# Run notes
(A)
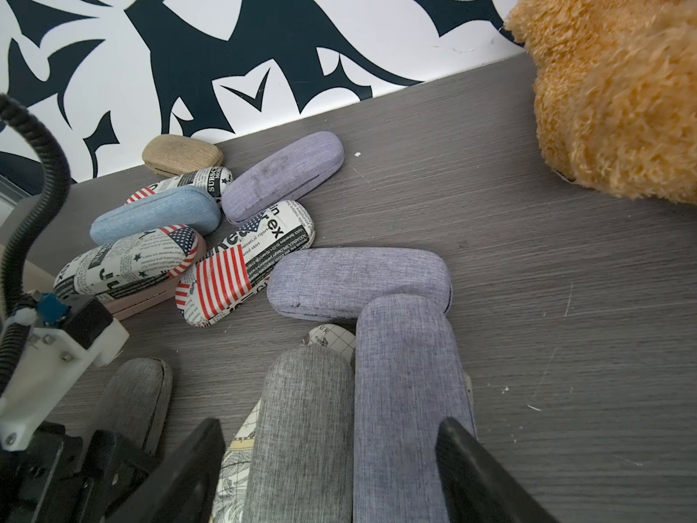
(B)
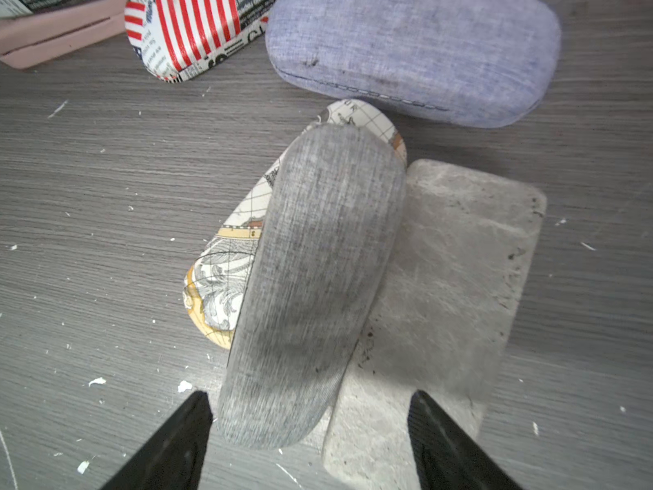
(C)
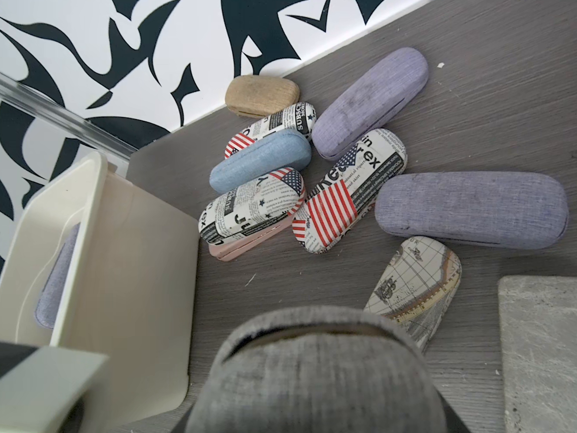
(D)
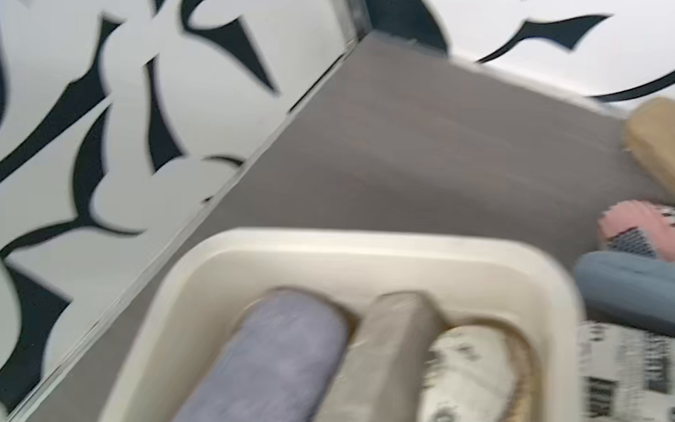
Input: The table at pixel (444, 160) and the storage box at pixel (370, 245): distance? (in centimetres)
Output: About 26.7 centimetres.
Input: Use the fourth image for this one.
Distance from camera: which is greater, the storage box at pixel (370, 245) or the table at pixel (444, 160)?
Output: The table.
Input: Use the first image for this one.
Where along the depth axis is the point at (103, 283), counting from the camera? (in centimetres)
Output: About 27.1 centimetres.
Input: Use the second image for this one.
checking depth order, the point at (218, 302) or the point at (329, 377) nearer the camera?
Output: The point at (329, 377).
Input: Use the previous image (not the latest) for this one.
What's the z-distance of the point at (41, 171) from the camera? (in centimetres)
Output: About 68.5 centimetres.
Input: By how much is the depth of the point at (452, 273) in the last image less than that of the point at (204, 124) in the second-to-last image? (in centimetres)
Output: 36.9 centimetres.
